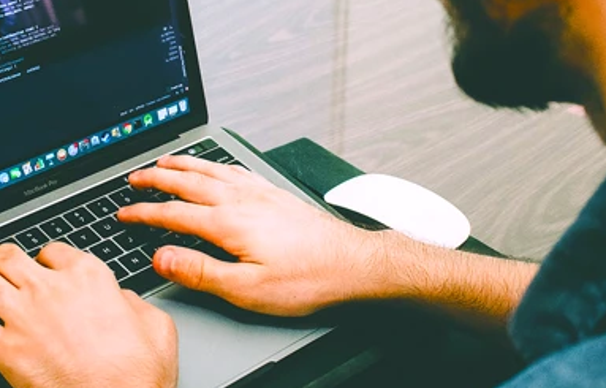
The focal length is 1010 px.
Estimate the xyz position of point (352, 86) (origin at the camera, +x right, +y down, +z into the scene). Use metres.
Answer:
(0.06, -0.13, 1.25)

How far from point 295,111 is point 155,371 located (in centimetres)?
51

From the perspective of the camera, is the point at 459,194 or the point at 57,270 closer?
the point at 57,270

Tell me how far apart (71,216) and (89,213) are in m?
0.02

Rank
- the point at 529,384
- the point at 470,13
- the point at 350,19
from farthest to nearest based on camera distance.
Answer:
the point at 350,19, the point at 470,13, the point at 529,384

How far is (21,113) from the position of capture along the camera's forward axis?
0.92 meters

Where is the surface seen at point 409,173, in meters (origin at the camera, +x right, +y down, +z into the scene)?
(0.12, -0.02, 1.11)

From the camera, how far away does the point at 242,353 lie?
0.82m

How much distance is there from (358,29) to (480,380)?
606 millimetres

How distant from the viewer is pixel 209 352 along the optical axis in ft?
2.69

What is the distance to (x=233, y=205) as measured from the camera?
90 centimetres

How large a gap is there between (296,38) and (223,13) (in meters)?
0.12

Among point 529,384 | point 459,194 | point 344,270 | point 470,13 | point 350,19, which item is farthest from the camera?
point 350,19

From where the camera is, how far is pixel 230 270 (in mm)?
841

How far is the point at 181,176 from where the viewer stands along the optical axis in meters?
0.93

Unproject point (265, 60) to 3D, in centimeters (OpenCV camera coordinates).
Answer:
(-5, -17, 129)

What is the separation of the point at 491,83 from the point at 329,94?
0.50 metres

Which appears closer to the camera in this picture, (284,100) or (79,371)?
(79,371)

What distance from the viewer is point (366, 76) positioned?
4.16ft

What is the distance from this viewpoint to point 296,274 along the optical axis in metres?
0.85

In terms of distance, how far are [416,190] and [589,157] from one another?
0.81 ft

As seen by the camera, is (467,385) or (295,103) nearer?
(467,385)

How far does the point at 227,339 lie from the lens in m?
0.83
